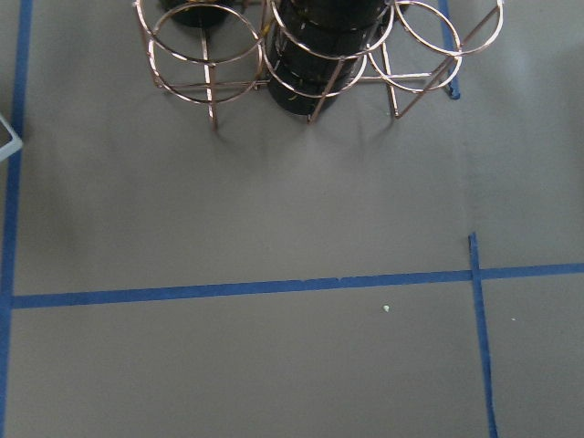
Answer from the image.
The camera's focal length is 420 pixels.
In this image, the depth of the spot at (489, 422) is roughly 37.7 cm.
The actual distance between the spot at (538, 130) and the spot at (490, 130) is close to 5.6 cm.
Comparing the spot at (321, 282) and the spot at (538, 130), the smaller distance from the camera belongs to the spot at (321, 282).
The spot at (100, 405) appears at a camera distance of 32.5 cm.
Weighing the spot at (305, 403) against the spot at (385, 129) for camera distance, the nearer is the spot at (305, 403).
